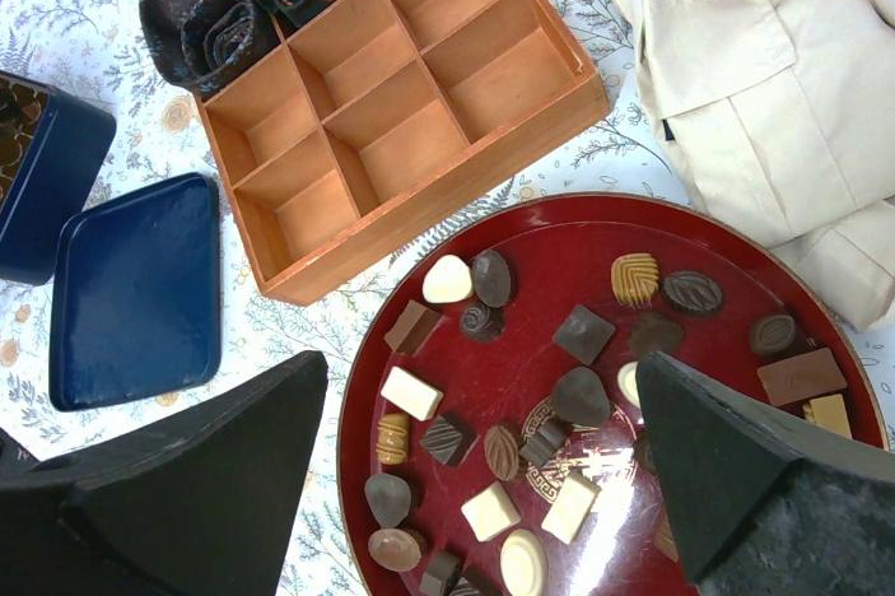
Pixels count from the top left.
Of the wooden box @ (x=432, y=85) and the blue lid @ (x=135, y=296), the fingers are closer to the wooden box.
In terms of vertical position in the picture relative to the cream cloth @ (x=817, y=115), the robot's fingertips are further down.
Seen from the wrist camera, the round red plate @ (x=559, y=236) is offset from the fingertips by 0.048 metres to the right.
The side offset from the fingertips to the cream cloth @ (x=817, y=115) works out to 0.173 metres to the right.
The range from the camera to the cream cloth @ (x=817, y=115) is 0.281 metres.
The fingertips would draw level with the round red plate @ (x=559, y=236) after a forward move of 0.171 metres.
